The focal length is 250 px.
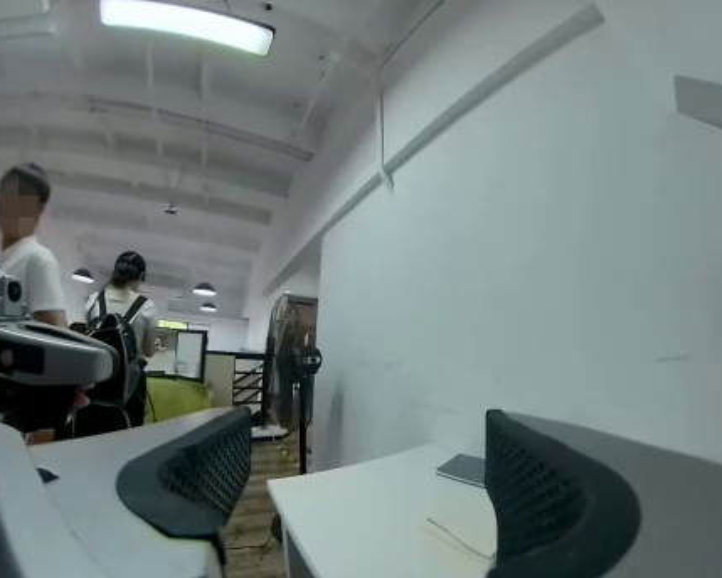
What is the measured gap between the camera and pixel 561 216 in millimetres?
632

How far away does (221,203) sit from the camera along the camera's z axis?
4.088 m

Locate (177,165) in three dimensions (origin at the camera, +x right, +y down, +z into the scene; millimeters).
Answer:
(-2703, -1800, 3054)

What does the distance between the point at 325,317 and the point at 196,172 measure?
315.8 centimetres

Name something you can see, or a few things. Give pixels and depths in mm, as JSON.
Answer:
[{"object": "grey case", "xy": [467, 472], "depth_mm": 608}]

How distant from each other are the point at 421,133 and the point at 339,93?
1677 mm

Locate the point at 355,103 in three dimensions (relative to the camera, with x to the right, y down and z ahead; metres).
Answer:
(-0.046, -1.718, 2.051)

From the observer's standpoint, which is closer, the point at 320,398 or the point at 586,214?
the point at 586,214

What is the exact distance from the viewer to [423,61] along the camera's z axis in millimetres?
1237

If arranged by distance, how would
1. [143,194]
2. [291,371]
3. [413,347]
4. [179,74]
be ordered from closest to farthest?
[413,347], [291,371], [179,74], [143,194]

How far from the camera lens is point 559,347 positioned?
0.595m

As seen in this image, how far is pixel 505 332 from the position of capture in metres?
0.750

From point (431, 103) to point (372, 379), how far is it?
1509mm

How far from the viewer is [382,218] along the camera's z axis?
1494 millimetres

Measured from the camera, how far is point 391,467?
2.261 ft

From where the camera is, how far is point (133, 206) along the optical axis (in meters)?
3.542

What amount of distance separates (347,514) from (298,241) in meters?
2.712

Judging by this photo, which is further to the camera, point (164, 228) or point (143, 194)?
point (164, 228)
